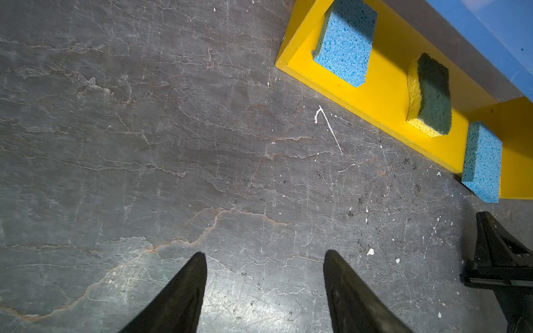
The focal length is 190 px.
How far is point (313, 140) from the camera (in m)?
0.241
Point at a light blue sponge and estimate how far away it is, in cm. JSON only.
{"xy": [343, 50], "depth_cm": 24.4}
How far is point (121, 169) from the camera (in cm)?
16.6
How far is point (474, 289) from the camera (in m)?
0.314
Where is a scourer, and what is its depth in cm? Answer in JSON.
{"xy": [428, 87], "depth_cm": 28.3}
